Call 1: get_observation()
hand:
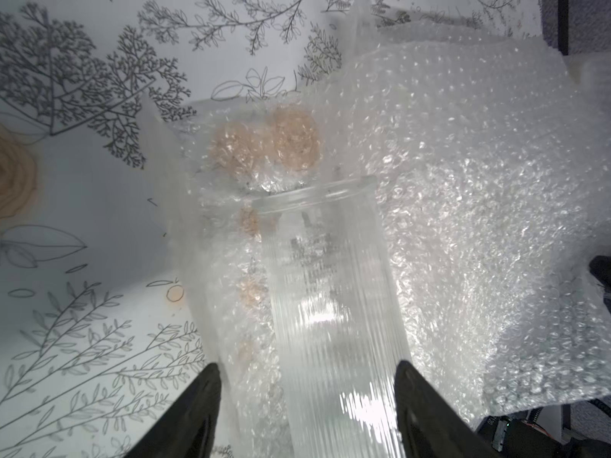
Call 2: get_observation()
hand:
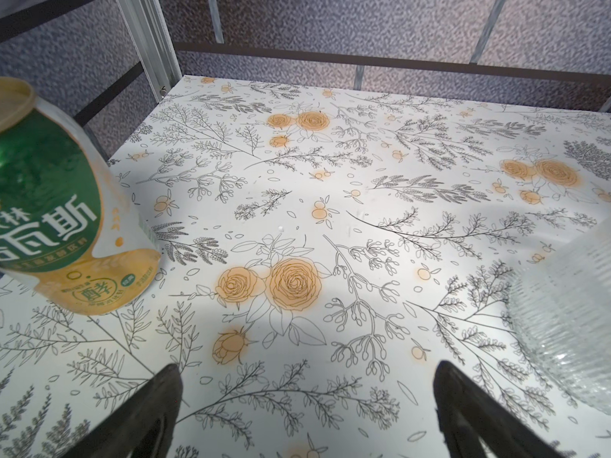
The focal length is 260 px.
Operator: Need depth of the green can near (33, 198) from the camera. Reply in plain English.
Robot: I'd say 102 millimetres.
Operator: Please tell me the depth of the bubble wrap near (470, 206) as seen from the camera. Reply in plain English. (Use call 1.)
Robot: About 179 millimetres.
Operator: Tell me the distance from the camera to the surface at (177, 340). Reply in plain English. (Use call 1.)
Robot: That's 138 millimetres.
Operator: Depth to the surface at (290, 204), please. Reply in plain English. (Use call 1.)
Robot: Depth: 167 millimetres.
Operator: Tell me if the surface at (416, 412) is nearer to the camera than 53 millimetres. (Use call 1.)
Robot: no
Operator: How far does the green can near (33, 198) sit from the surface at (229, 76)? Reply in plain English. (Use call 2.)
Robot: The distance is about 365 millimetres.
